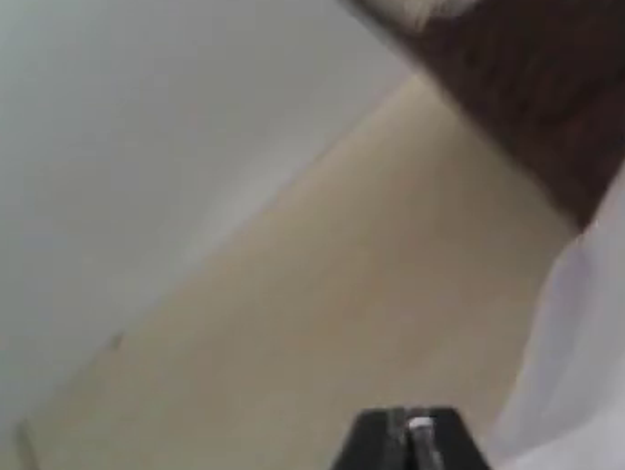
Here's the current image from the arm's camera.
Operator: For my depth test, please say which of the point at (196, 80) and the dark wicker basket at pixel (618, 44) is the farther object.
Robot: point at (196, 80)
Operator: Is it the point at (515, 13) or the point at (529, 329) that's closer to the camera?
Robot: point at (515, 13)
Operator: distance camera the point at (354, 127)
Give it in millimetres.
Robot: 733
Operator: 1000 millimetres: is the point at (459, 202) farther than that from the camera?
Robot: no
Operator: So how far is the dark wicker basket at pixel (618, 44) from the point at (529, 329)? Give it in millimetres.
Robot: 270
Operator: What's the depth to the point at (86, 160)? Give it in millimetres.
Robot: 650
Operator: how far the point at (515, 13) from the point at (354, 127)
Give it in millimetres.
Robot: 420
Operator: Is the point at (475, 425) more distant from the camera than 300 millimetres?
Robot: yes
